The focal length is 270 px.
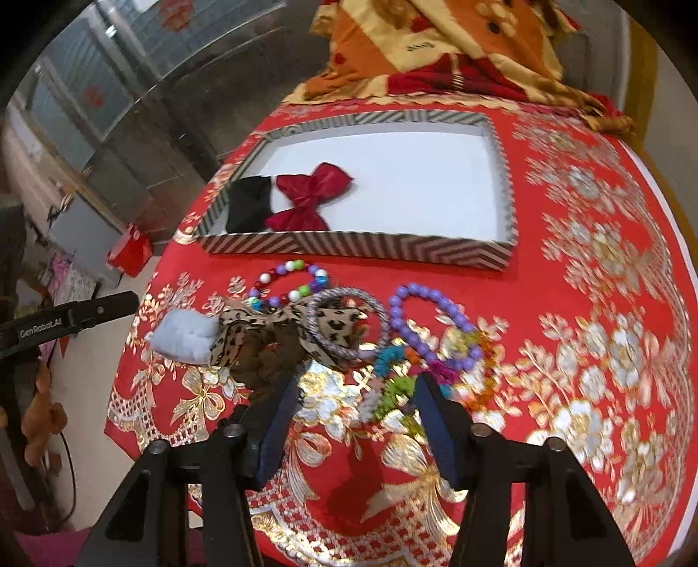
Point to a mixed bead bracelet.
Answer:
(288,284)

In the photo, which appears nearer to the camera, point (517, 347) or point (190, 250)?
point (517, 347)

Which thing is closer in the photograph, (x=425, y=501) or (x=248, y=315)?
(x=425, y=501)

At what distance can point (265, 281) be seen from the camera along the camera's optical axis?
0.243 metres

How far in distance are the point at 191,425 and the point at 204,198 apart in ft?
1.085

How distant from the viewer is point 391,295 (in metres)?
0.203

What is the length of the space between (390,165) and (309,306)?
0.662 feet

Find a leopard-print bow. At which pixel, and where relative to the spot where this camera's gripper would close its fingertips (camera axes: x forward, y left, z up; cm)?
[236, 329], offset (8.2, 9.8, 2.0)

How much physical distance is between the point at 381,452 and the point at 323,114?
1.750 ft

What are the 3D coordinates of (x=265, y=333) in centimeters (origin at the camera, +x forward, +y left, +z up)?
(20.4, 6.8, -1.9)

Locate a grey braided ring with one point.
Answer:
[349,323]

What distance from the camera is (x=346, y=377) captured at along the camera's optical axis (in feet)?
0.631

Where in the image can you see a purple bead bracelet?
(415, 323)

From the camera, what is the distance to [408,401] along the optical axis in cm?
17.2

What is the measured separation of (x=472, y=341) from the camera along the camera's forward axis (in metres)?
0.171

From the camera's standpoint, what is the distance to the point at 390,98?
1.231 ft

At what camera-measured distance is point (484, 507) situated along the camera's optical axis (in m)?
0.045

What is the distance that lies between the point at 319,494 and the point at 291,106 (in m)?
0.680

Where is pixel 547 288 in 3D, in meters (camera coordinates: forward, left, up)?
(0.178, -0.160, 0.017)

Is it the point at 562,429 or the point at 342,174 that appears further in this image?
the point at 342,174

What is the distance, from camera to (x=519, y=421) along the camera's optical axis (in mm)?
146

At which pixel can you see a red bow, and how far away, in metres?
[314, 196], 0.261 metres

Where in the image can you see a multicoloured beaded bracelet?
(388, 388)
